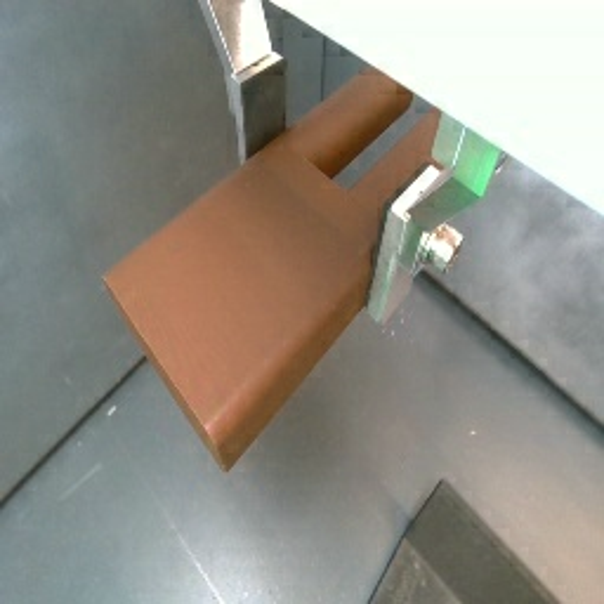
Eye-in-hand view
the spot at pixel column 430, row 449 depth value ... 271 mm
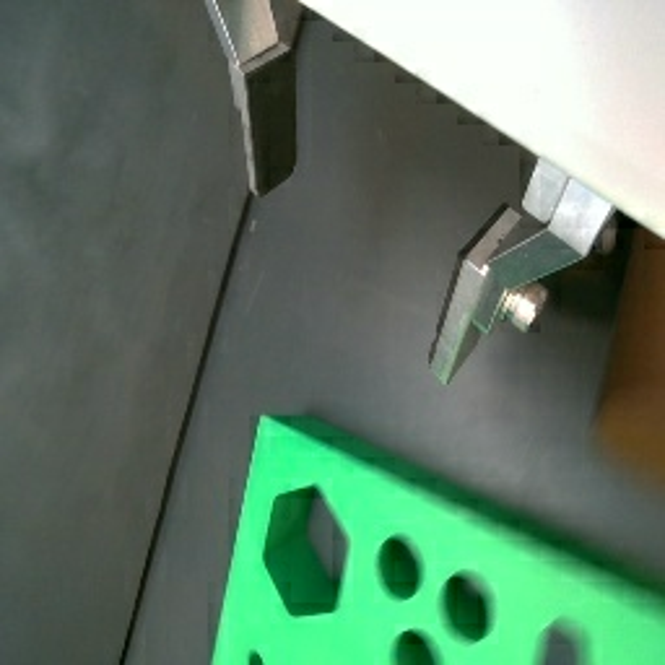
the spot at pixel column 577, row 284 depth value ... 211 mm
